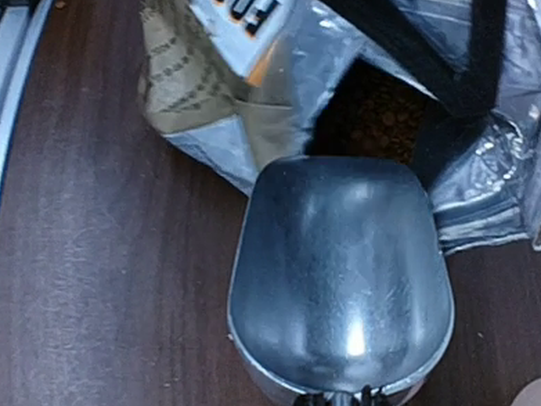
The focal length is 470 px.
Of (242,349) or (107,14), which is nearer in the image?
(242,349)

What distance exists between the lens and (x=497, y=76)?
12.0 cm

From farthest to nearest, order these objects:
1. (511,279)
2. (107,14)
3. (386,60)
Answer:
(107,14), (511,279), (386,60)

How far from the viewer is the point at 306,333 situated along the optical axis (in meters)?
0.108

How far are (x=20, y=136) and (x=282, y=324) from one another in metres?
0.272

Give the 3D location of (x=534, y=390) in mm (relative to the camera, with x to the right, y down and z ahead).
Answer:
(172, 131, 264)

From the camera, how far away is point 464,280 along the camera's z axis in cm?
29.9

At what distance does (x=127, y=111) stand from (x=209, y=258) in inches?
4.72

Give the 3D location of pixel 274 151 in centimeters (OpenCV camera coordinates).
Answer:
(0.2, -2.1, 18.8)

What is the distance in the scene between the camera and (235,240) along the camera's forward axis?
0.293m

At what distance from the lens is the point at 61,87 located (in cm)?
31.8

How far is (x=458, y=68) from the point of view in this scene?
0.127 meters

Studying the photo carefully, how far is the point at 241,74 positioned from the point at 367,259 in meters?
0.098

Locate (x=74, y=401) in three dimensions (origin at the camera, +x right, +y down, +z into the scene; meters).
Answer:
(-0.117, 0.115, 0.243)

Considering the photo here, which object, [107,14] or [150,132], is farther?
[107,14]

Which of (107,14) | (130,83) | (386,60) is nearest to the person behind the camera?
(386,60)

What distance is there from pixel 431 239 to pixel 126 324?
7.85 inches

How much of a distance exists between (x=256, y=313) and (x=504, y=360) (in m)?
0.244

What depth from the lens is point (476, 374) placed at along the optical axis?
0.274m

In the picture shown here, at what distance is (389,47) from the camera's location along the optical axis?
124mm

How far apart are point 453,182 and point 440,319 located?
0.087m

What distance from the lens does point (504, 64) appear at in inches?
4.77
